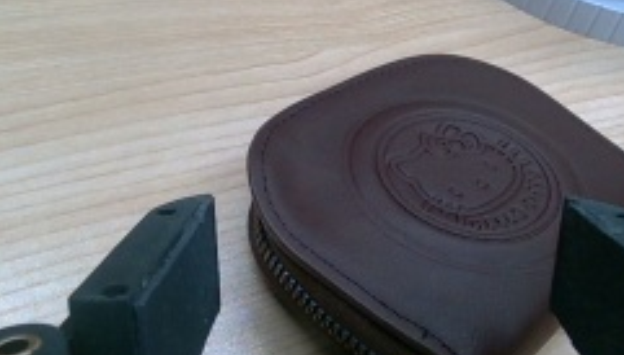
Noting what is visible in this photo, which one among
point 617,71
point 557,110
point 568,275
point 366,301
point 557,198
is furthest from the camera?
point 617,71

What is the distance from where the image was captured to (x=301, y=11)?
9.56 inches

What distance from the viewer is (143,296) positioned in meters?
0.070

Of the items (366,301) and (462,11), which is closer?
(366,301)

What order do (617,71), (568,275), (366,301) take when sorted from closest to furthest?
(568,275)
(366,301)
(617,71)

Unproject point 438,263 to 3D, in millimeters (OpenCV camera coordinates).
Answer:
(29, 19, 125)

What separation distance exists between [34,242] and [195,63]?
8.9 centimetres

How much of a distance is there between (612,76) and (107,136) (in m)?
0.204

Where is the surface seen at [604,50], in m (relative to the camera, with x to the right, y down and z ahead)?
(0.133, -0.057, 0.251)

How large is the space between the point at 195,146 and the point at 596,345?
132mm

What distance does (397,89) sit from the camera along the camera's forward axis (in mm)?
168

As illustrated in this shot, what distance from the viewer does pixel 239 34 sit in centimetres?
22.6

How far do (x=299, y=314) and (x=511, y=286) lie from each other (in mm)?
54

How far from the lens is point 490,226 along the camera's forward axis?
13.5 centimetres

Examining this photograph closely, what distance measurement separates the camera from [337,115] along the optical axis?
155mm

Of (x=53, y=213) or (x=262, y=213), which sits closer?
(x=262, y=213)

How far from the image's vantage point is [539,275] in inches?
4.99

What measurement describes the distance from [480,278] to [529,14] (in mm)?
184

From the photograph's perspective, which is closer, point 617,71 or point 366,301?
point 366,301

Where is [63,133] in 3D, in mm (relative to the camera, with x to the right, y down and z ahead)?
(-77, -14, 179)

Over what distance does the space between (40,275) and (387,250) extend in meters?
0.089

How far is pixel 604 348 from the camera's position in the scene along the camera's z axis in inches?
3.26

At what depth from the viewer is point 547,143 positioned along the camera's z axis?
16.0cm
